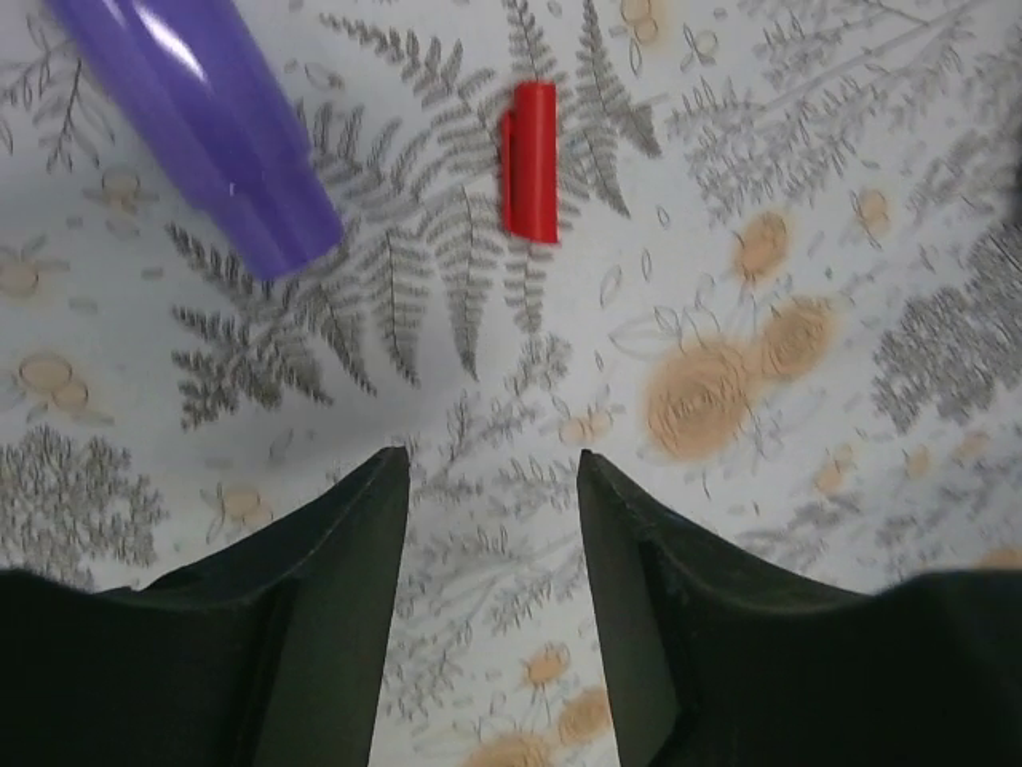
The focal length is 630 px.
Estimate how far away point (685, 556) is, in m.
0.084
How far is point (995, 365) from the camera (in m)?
0.258
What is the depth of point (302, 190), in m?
0.138
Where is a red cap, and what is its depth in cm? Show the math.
Pixel: (530, 139)
Opposite edges: (527, 82), (530, 240)
Apparent size = sqrt((530 - 527)^2 + (240 - 82)^2) = 158 px
Physical size ≈ 4.0 cm
Depth = focal length * physical size / apparent size = 630 * 4.0 / 158 = 15.9 cm
